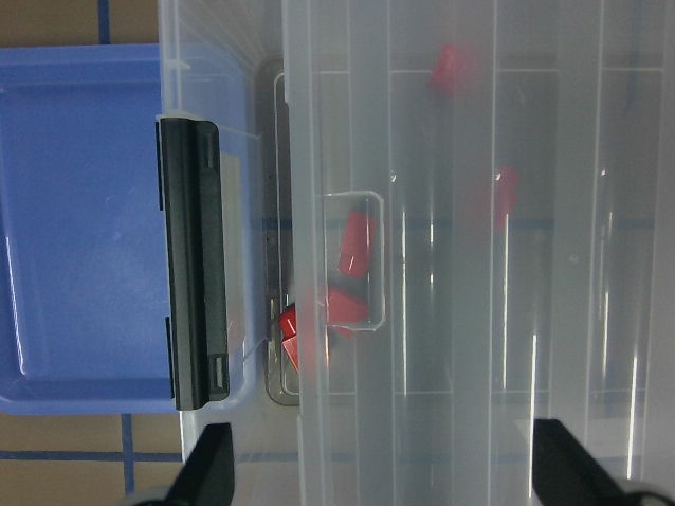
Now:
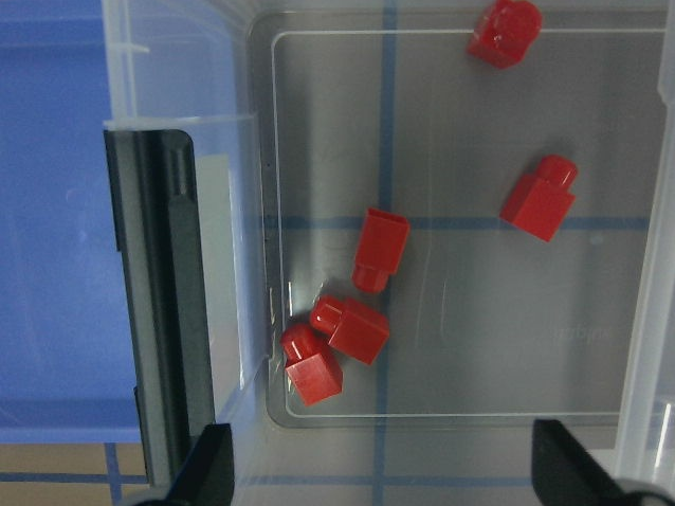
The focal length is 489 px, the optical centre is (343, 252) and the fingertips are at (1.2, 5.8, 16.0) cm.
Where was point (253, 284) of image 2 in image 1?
[256, 270]
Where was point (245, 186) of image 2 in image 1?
[251, 189]
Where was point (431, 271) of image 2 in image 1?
[401, 263]
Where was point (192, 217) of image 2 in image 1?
[216, 185]
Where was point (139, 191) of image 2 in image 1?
[181, 159]
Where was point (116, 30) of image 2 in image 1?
[170, 50]
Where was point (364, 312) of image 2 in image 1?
[347, 294]
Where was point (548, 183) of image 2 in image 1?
[490, 188]
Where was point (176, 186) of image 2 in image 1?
[205, 161]
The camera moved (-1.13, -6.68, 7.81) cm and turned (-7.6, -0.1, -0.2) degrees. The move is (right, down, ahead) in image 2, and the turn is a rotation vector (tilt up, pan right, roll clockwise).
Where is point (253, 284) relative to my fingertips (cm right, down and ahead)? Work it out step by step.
Match in image 1: (256, 270)
Lens distortion: small
Without the rotation = (256, 270) rotated by (7.6, 0.1, 0.2) degrees = (257, 205)
Disparity in y = 205 - 284 = -79 px
Pixels from centre = 205 - 252 = -47 px
Depth = (focal length * move down - pixels from centre * move ahead) / disparity = (489 * (-6.68) - (-47) * 7.81) / (-79) = (-3266.52 - (-367.07)) / (-79) = -2899.45 / (-79) = 36.7 cm
Right of the camera = (x - centre x) * depth / focal length = (253 - 343) * 36.7 / 489 = -6.8 cm
Down from the camera = (y - centre y) * depth / focal length = (284 - 252) * 36.7 / 489 = 2.4 cm
Offset = (right, down, depth) - fingertips = (-6.8, 2.4, 36.7) - (1.2, 5.8, 16.0) = (-8.0, -3.4, 20.7) cm
Between the fingers? no
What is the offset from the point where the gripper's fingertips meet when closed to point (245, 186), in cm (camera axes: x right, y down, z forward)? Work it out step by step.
Match in image 1: (251, 189)
Lens distortion: small
Without the rotation = (251, 189) rotated by (7.6, 0.1, 0.2) degrees = (250, 121)
Disparity in y = 121 - 186 = -65 px
Pixels from centre = 121 - 252 = -131 px
Depth = (focal length * move down - pixels from centre * move ahead) / disparity = (489 * (-6.68) - (-131) * 7.81) / (-65) = (-3266.52 - (-1023.11)) / (-65) = -2243.41 / (-65) = 34.5 cm
Right of the camera = (x - centre x) * depth / focal length = (245 - 343) * 34.5 / 489 = -6.9 cm
Down from the camera = (y - centre y) * depth / focal length = (186 - 252) * 34.5 / 489 = -4.7 cm
Offset = (right, down, depth) - fingertips = (-6.9, -4.7, 34.5) - (1.2, 5.8, 16.0) = (-8.1, -10.5, 18.5) cm
Between the fingers? no
